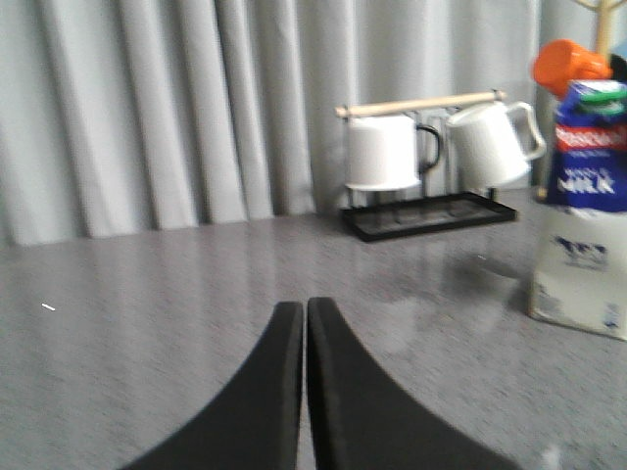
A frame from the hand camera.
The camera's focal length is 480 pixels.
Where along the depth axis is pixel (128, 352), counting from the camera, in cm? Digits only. 43.4
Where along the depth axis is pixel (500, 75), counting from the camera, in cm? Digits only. 77.0
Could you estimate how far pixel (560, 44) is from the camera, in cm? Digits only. 66.7
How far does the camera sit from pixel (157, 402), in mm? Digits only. 363
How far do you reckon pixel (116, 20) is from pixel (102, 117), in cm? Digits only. 14.4
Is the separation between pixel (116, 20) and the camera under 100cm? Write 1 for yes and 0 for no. 1
